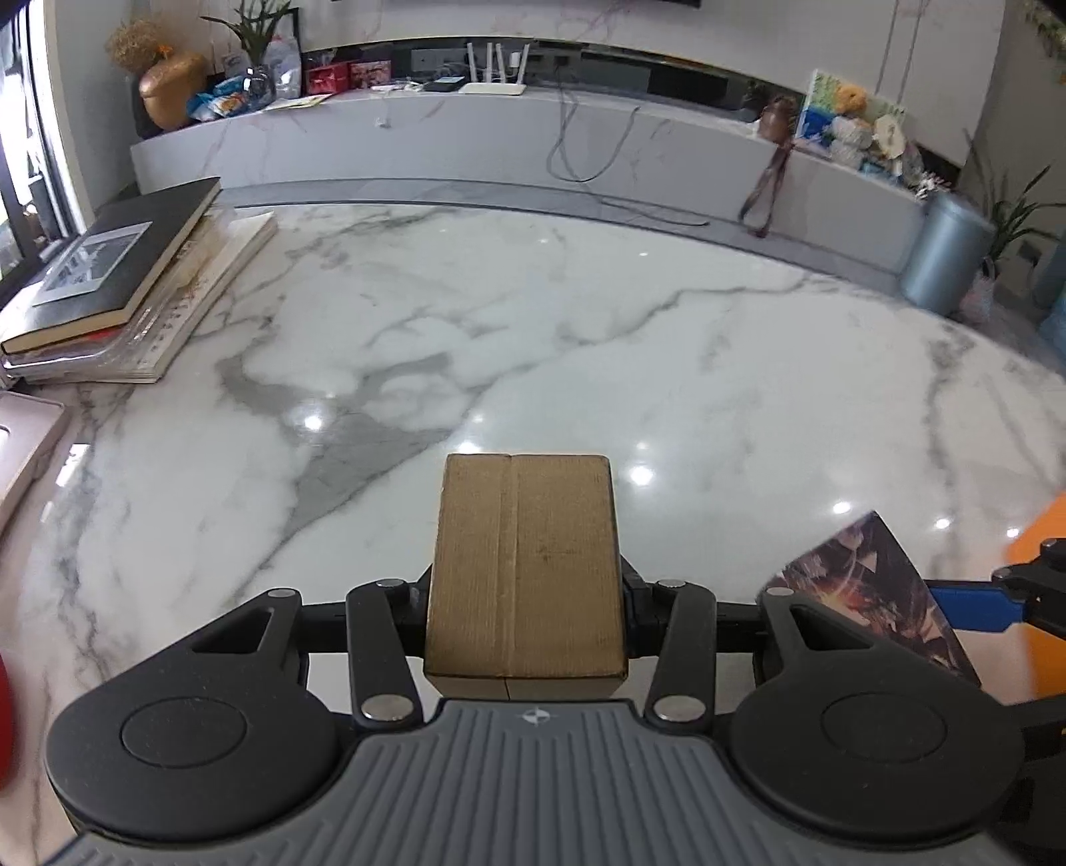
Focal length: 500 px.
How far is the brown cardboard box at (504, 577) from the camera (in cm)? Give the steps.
Physical size ≈ 4.1 cm
Edges: (432, 576), (620, 579)
Size in the image = √((620 - 432)² + (579 - 576)²) = 188 px
Distance = focal length · physical size / size in the image = 500 · 4.1 / 188 = 10.9 cm
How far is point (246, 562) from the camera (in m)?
0.183
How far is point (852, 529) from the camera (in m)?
0.150
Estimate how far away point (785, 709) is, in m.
0.054
